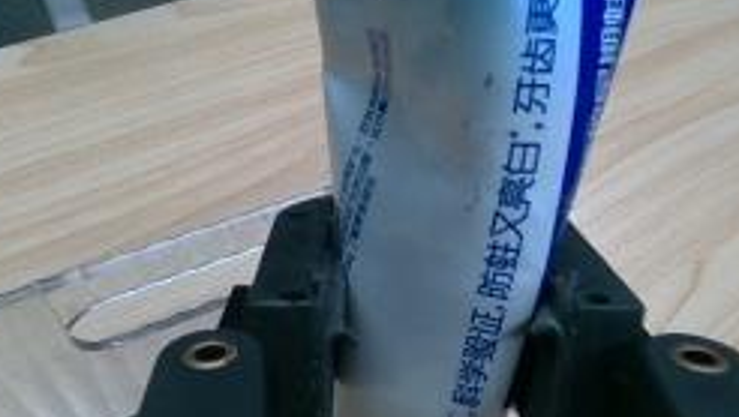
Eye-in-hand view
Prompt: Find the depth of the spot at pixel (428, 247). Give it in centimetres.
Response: 7.7

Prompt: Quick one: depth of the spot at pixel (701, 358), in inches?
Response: 2.8

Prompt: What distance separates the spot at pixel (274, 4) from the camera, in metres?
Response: 0.325

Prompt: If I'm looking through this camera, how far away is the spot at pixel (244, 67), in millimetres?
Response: 295

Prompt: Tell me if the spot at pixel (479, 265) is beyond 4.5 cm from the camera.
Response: yes

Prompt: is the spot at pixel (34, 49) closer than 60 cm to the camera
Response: yes

